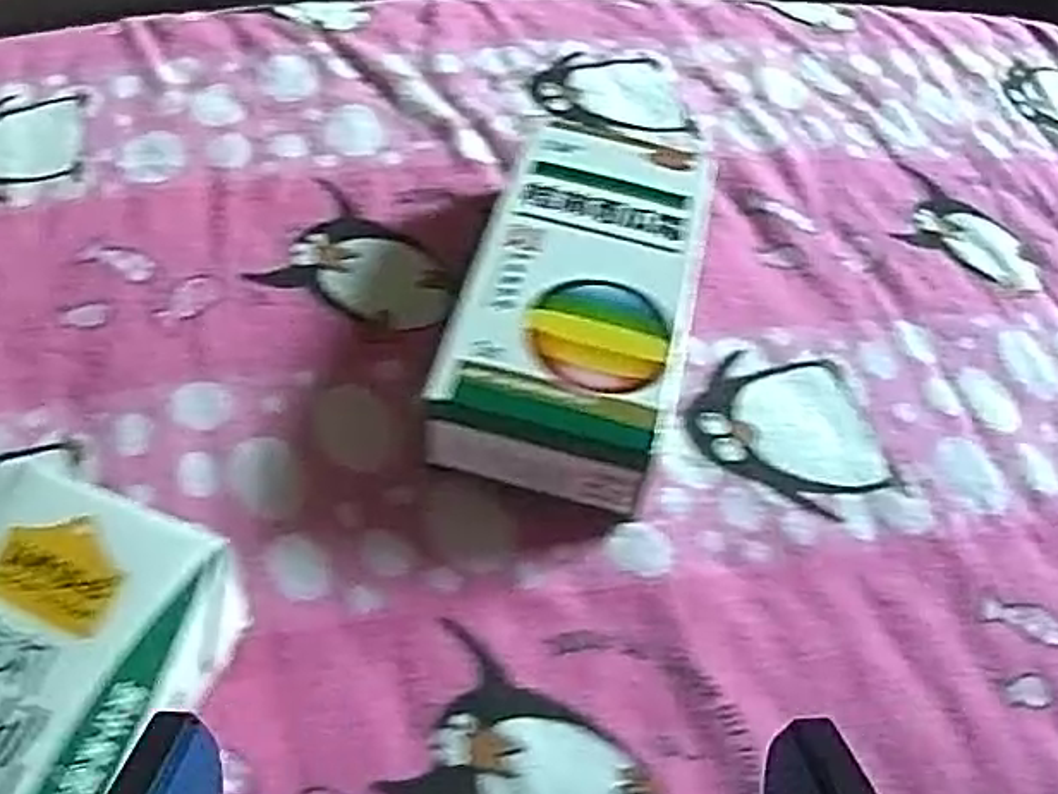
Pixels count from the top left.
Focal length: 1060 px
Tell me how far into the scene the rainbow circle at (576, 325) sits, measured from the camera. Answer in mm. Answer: roughly 235 mm
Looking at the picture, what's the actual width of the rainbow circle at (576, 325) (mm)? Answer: roughly 33 mm
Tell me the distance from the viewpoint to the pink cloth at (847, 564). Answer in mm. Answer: roughly 241 mm
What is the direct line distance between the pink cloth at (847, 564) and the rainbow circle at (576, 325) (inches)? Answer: roughly 3.3 in
